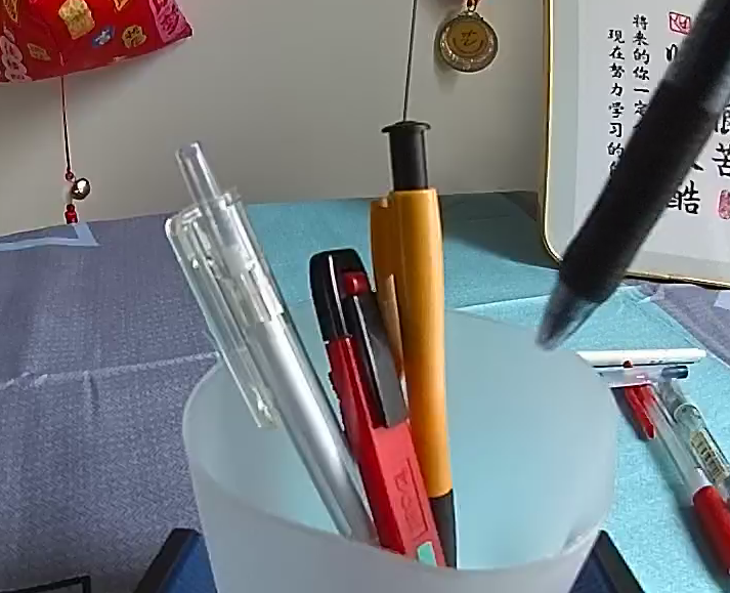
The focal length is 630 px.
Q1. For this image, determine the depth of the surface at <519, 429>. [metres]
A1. 0.127 m

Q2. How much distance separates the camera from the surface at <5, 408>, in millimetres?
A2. 233 mm

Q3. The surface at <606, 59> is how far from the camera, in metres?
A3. 0.378 m

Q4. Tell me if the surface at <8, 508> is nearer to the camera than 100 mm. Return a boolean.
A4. false

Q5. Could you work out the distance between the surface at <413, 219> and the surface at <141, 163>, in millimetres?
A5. 556 mm

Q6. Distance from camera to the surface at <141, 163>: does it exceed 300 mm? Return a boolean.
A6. true

